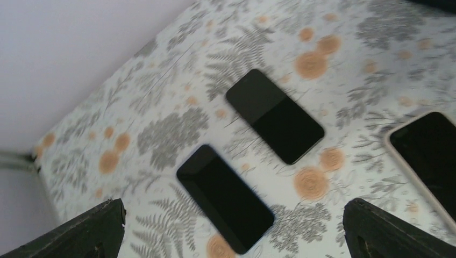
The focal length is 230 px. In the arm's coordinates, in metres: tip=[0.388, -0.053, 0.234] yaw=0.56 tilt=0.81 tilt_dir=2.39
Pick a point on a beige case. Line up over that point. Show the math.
Beige case: at (417, 182)
Spot straight below the gripper: (280, 210)
Gap right in the picture ≈ 0.155 m
Gap up in the picture ≈ 0.028 m
Picture right, in the arm's axes = (cos(yaw), sin(yaw)) = (cos(0.56), sin(0.56)) = (0.847, 0.531)
Picture up, in the arm's axes = (-sin(yaw), cos(yaw)) = (-0.531, 0.847)
Move = gap right × picture right + gap up × picture up = 0.155 × (0.847, 0.531) + 0.028 × (-0.531, 0.847) = (0.116, 0.106) m
Target = tip + move = (0.388, -0.053) + (0.116, 0.106) = (0.504, 0.053) m
Distance to move = √(0.116² + 0.106²) = 0.157 m
Lined up to begin with (within 0.02 m)? 0.157 ≥ 0.02, so no
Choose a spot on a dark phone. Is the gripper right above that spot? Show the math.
Dark phone: at (240, 215)
Spot straight below the gripper: (280, 210)
Gap right in the picture ≈ -0.052 m
Gap up in the picture ≈ -0.005 m
Picture right, in the arm's axes = (cos(yaw), sin(yaw)) = (cos(0.56), sin(0.56)) = (0.847, 0.531)
Picture up, in the arm's axes = (-sin(yaw), cos(yaw)) = (-0.531, 0.847)
Move = gap right × picture right + gap up × picture up = -0.052 × (0.847, 0.531) + (-0.005) × (-0.531, 0.847) = (-0.041, -0.032) m
Target = tip + move = (0.388, -0.053) + (-0.041, -0.032) = (0.347, -0.085) m
Distance to move = √((-0.041)² + (-0.032)²) = 0.052 m
Lined up (within 0.02 m)? 0.052 ≥ 0.02, so no
